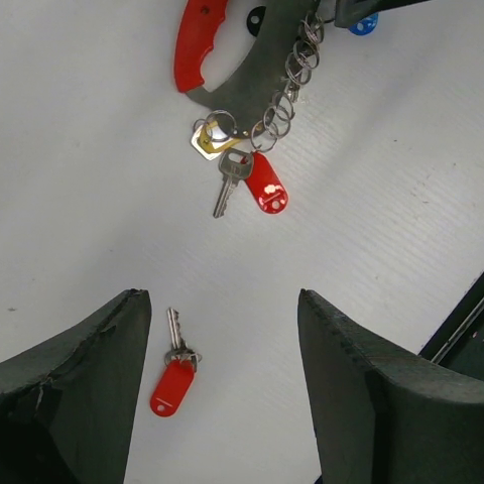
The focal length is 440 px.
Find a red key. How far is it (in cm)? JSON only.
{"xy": [266, 189], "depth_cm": 32.9}
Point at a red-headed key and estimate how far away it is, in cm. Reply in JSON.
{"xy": [180, 358], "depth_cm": 33.8}
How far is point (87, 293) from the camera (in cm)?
33.8
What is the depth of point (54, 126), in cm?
32.7
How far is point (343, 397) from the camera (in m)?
0.093
